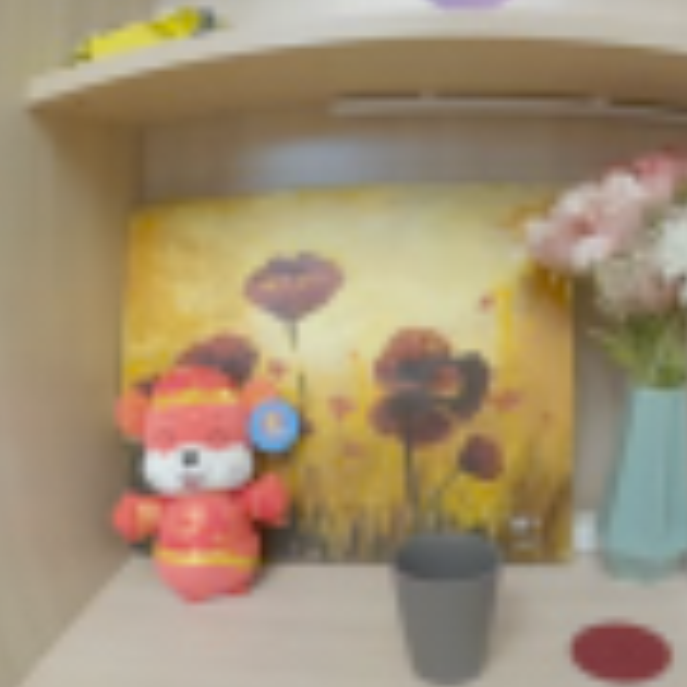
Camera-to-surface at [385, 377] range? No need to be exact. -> 69 centimetres.
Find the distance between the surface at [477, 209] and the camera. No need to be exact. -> Roughly 68 centimetres.
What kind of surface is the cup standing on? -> It is standing on a pale, wood-look surface.
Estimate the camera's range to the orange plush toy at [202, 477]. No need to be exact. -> Close to 62 centimetres.
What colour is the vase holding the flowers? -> The vase is a pale teal colour.
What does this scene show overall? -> A plush toy, a cup, a flat round disc and a vase of flowers sit in front of a painting of flowers. Above them is a curved shelf with a yellow object on it.
